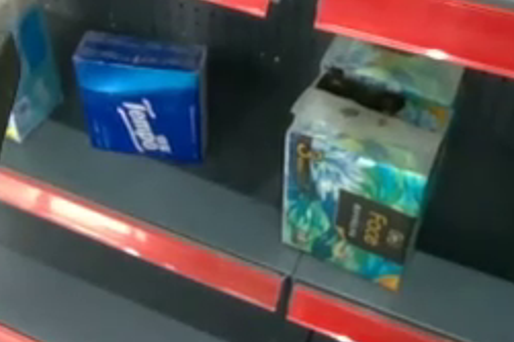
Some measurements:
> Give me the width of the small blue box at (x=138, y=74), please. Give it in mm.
141 millimeters.
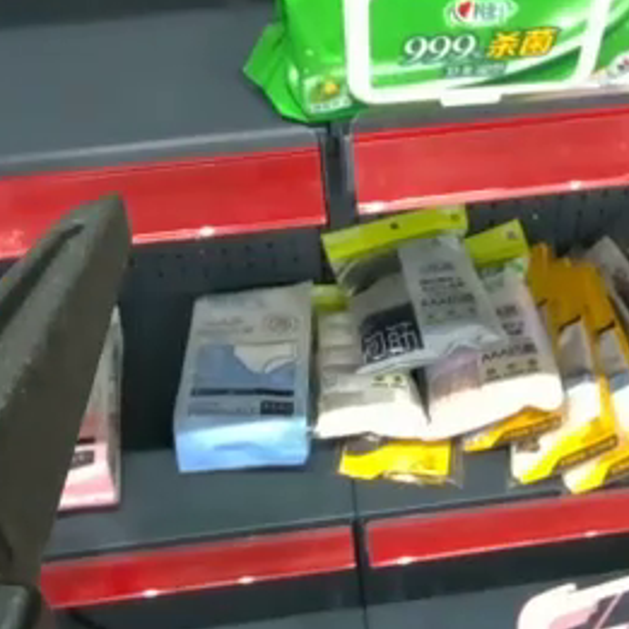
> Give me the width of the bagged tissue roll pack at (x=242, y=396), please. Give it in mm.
124 millimeters.
